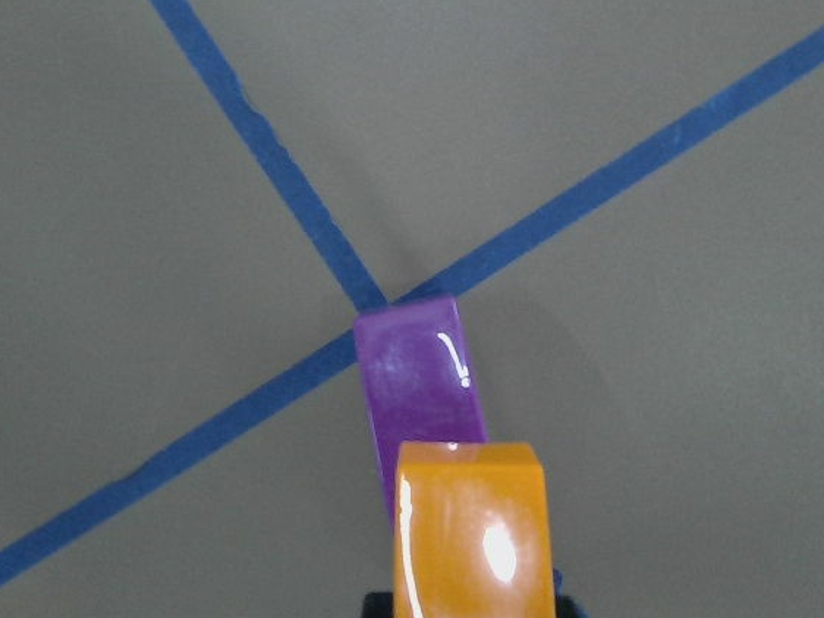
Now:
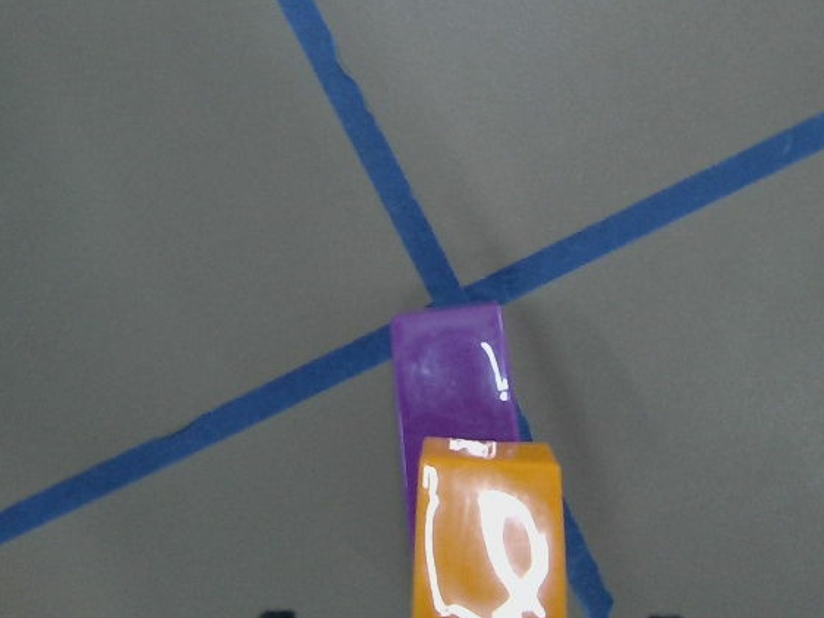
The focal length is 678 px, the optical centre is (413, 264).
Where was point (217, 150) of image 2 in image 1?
[138, 197]
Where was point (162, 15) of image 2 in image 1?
[67, 71]
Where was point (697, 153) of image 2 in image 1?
[594, 152]
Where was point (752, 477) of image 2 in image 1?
[678, 447]
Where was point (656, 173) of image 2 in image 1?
[559, 175]
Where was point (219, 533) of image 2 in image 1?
[187, 564]
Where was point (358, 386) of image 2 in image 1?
[303, 408]
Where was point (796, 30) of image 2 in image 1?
[674, 26]
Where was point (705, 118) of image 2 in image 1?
[599, 118]
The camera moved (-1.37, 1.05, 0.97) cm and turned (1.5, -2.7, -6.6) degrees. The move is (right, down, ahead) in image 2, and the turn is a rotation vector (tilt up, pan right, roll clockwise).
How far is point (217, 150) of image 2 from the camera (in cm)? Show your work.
Match in image 1: (138, 197)
Lens distortion: small
Without the rotation = (138, 197) rotated by (-1.5, 2.7, 6.6) degrees = (183, 187)
Parallax in y = 187 - 150 = 37 px
Pixels from centre = 187 - 264 = -77 px
Depth = (focal length * move down - pixels from centre * move ahead) / parallax = (678 * 1.05 - (-77) * 0.97) / 37 = (711.9 - (-74.69)) / 37 = 786.59 / 37 = 21.3 cm
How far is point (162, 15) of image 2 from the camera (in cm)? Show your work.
Match in image 1: (67, 71)
Lens distortion: small
Without the rotation = (67, 71) rotated by (-1.5, 2.7, 6.6) degrees = (131, 59)
Parallax in y = 59 - 15 = 44 px
Pixels from centre = 59 - 264 = -205 px
Depth = (focal length * move down - pixels from centre * move ahead) / parallax = (678 * 1.05 - (-205) * 0.97) / 44 = (711.9 - (-198.85)) / 44 = 910.75 / 44 = 20.7 cm
